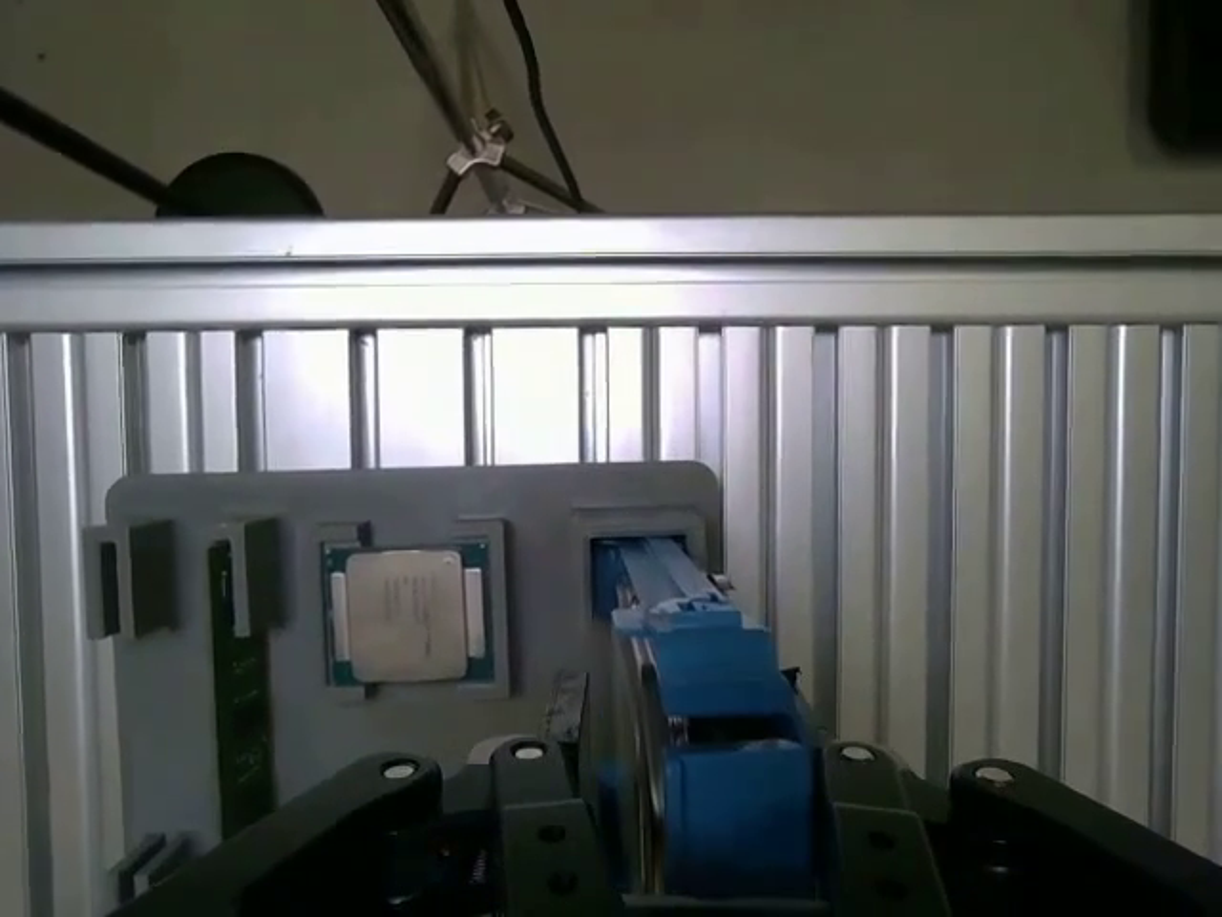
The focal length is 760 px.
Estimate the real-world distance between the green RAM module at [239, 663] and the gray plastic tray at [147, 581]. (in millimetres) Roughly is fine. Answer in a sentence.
The gray plastic tray at [147, 581] lies at a distance from the green RAM module at [239, 663] of about 39 millimeters.
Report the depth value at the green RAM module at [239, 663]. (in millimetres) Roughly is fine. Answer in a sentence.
The green RAM module at [239, 663] sits 236 millimeters from the camera.
